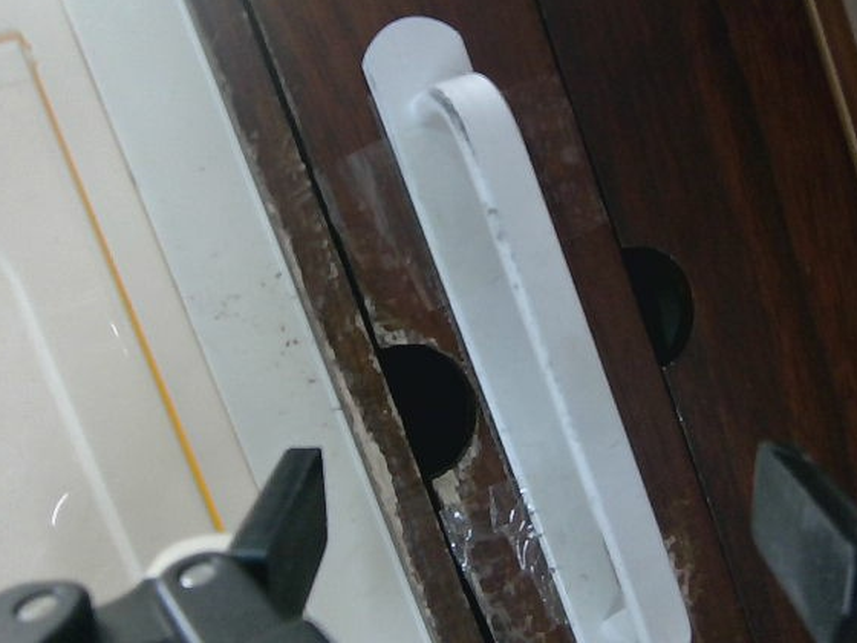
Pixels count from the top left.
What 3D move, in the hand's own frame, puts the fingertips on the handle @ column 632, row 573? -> 2.4 cm to the right, 3.7 cm down, 0.8 cm forward
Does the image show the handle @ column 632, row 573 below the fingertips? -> Yes
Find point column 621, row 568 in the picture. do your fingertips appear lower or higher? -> Higher
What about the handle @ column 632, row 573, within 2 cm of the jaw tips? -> No
